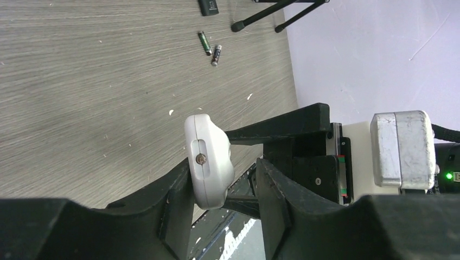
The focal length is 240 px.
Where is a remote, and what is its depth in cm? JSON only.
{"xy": [209, 162], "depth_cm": 11.5}
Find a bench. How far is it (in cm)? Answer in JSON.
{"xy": [81, 80], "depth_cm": 26.2}
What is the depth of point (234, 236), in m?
0.488
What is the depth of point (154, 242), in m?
0.062
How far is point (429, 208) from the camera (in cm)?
3.3
